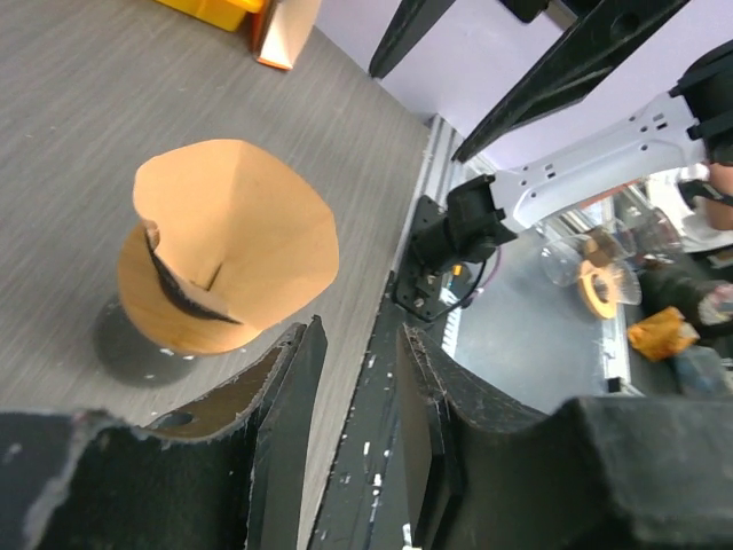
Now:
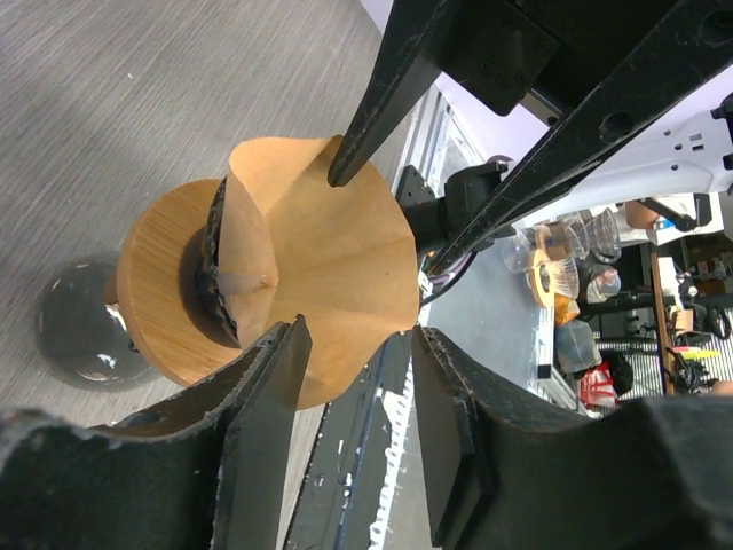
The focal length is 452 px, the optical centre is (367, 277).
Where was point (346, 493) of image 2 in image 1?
[375, 492]
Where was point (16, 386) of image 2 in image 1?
[81, 382]
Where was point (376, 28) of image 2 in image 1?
[380, 86]
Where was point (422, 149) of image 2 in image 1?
[437, 181]
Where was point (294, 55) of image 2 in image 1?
[301, 120]
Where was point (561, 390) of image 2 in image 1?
hidden
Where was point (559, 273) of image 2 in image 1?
[613, 281]
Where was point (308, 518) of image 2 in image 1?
[335, 511]
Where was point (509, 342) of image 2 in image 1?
[563, 355]
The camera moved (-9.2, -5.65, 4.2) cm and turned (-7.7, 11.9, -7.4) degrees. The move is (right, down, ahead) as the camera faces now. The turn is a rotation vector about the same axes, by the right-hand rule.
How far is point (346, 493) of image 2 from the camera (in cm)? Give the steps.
Same point in image 1: (375, 492)
Lens distortion: small
Corrected for the turn = (375, 492) rotated by (7.7, -11.9, 7.4) degrees = (259, 419)
Shift in x = 259 - 346 = -87 px
Pixels from centre = 259 - 367 = -108 px
Depth = (focal length * move right - pixels from centre * move ahead) / shift = (452 * (-9.2) - (-108) * 4.2) / (-87) = (-4158.4 - (-453.6)) / (-87) = -3704.8 / (-87) = 42.6 cm
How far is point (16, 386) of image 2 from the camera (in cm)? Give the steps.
Same point in image 1: (81, 382)
Lens distortion: small
Corrected for the turn = (81, 382) rotated by (7.7, -11.9, 7.4) degrees = (-75, 282)
Shift in y = 282 - 386 = -104 px
Pixels from centre = 282 - 277 = 5 px
Depth = (focal length * move down - pixels from centre * move ahead) / shift = (452 * (-5.65) - 5 * 4.2) / (-104) = (-2553.8 - 21) / (-104) = -2574.8 / (-104) = 24.8 cm
